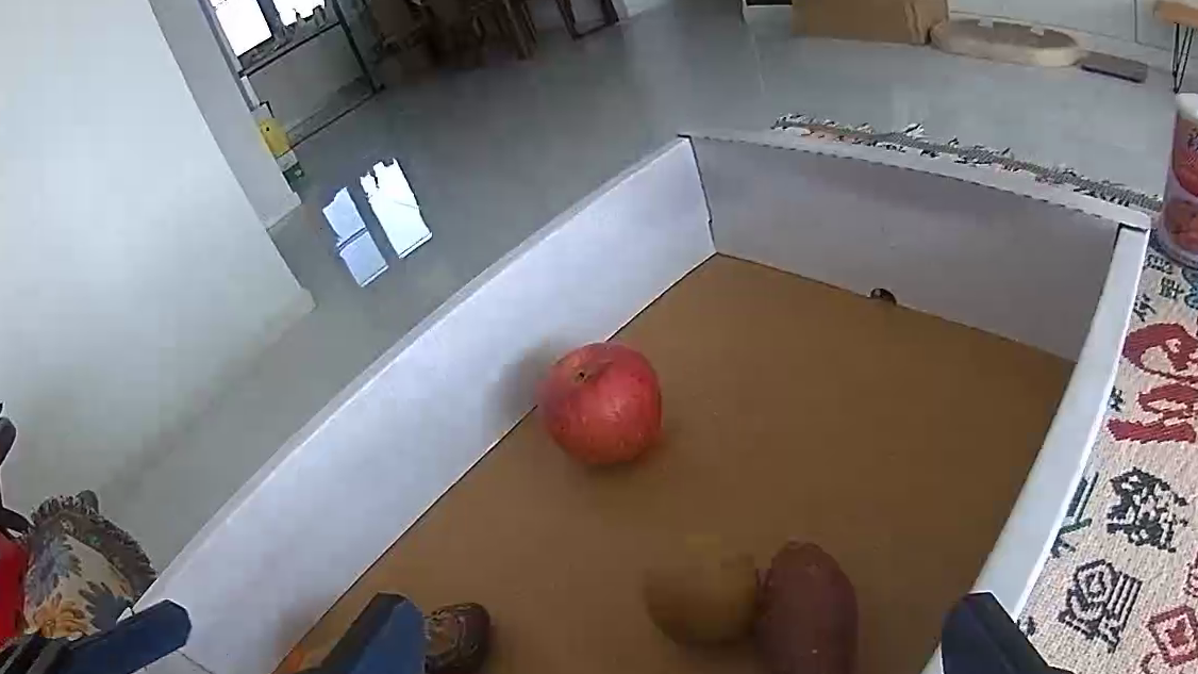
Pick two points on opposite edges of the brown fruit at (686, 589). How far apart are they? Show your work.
True span ~ 5.0 cm
Edges: (643, 589), (758, 589)
Apparent span = 758 - 643 = 115 px
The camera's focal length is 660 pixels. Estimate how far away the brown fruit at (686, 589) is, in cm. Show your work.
Distance from the camera = focal length * true span / apparent span = 660 * 5.0 / 115 = 28.7 cm
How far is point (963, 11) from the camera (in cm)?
223.5
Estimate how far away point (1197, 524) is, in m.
0.247
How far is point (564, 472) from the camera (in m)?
0.369
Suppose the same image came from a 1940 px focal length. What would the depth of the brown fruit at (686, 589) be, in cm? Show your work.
Distance from the camera = focal length * true span / apparent span = 1940 * 5.0 / 115 = 84.3 cm
